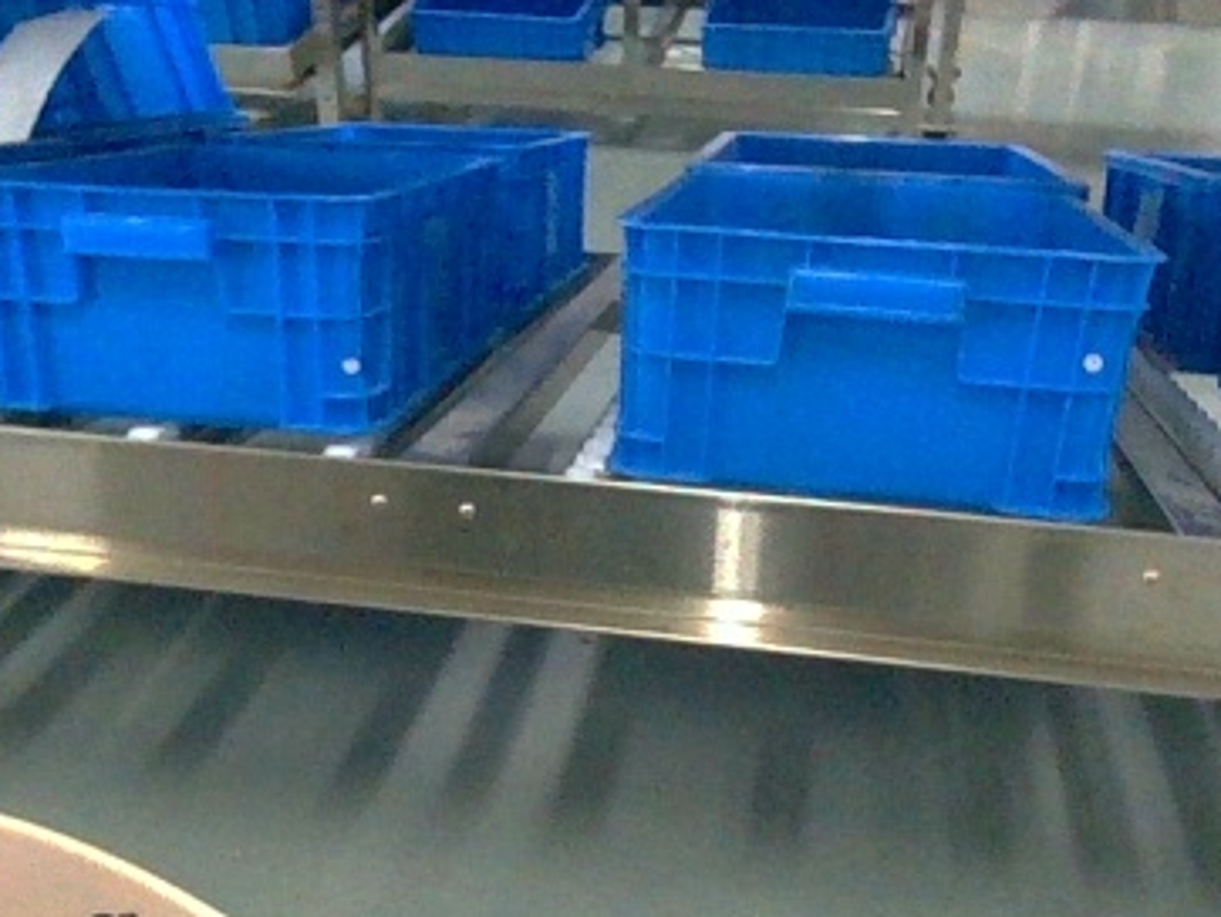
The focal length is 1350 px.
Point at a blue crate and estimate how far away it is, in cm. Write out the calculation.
Location: (838, 335)
Endpoints: (626, 312), (1123, 361)
Apparent span = sqrt((1123 - 626)^2 + (361 - 312)^2) = 499 px
True span: about 29.9 cm
Depth = focal length * true span / apparent span = 1350 * 29.9 / 499 = 80.9 cm
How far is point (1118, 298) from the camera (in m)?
0.780
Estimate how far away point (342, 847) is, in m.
0.966
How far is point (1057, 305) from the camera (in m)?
0.789
